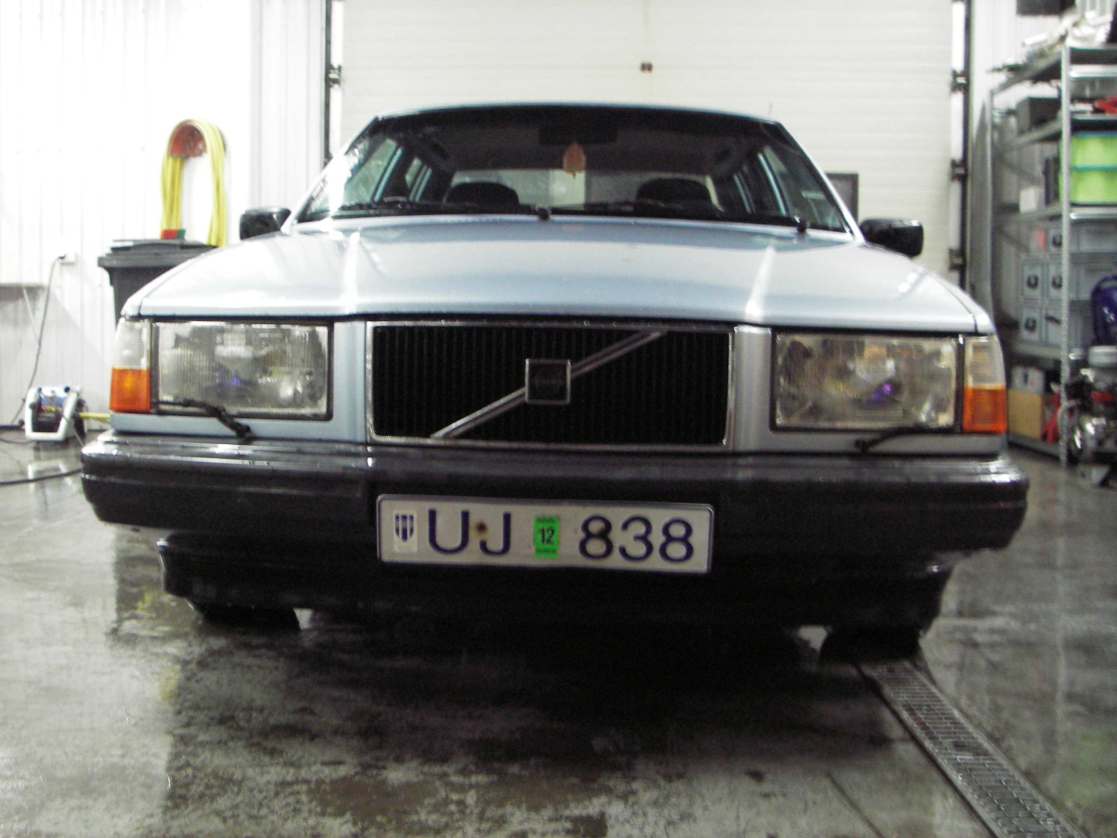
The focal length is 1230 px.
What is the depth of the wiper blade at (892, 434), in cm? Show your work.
Edge pixels: (858, 450), (950, 427)
True size ≈ 15.4 cm
Apparent size = √((950 − 858)² + (450 − 427)²) = 95 px
Depth = focal length × true size / apparent size = 1230 × 15.4 / 95 = 199.4 cm
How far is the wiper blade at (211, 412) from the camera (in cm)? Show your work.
Edge pixels: (173, 402), (250, 438)
True size ≈ 14.1 cm
Apparent size = √((250 − 173)² + (438 − 402)²) = 85 px
Depth = focal length × true size / apparent size = 1230 × 14.1 / 85 = 204.0 cm
